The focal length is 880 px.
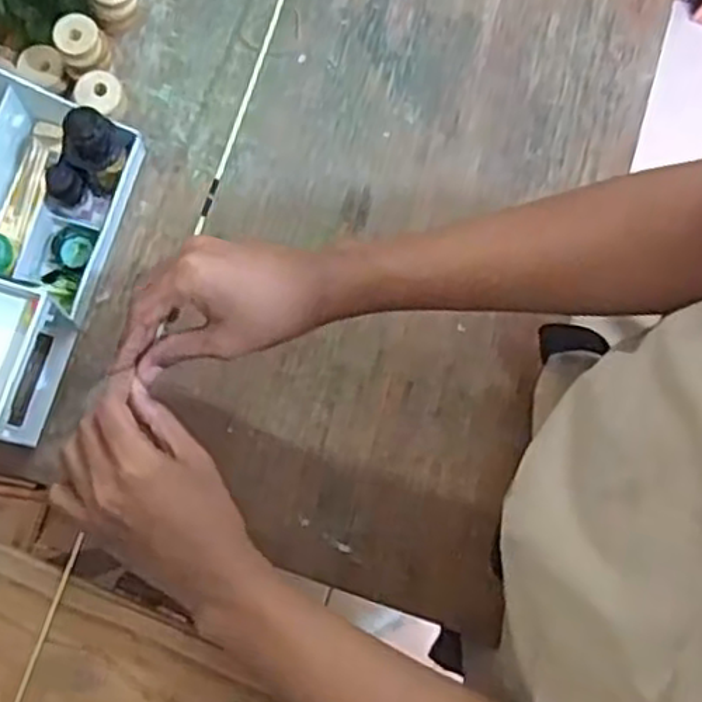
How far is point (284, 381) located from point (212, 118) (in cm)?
20.7

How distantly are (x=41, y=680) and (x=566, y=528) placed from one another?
0.985 ft

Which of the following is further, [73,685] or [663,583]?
[73,685]

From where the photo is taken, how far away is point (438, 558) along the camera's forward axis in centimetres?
60.2

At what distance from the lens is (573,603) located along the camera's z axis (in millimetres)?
371

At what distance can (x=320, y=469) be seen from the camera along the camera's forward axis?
605mm

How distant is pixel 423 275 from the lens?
479 millimetres

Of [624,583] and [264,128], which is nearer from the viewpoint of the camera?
[624,583]

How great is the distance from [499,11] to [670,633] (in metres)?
0.517

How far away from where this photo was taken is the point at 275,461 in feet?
1.975

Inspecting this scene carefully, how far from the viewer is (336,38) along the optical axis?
66.5cm

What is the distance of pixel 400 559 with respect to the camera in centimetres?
60.0

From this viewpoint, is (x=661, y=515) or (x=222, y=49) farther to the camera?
(x=222, y=49)

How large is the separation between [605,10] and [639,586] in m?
0.509

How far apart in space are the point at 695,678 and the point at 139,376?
33.5cm

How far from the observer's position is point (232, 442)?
1.963ft

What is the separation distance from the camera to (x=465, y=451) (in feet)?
2.013

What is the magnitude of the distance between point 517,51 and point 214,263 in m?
0.338

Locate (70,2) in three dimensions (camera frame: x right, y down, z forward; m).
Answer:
(-0.199, -0.249, 0.598)

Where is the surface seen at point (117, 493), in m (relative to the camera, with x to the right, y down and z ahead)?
(-0.121, 0.073, 0.452)

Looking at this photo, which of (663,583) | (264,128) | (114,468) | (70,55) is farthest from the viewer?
(264,128)

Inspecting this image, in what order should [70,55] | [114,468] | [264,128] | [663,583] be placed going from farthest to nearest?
[264,128], [70,55], [114,468], [663,583]

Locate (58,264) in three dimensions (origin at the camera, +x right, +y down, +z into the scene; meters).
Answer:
(-0.208, -0.062, 0.609)
